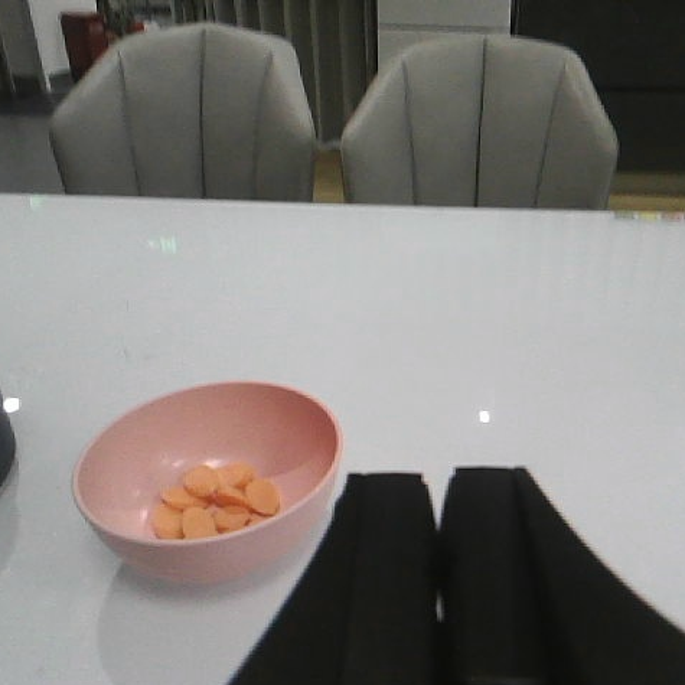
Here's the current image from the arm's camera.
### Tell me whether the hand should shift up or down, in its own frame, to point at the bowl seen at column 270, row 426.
down

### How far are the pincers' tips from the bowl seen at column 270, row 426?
329 mm

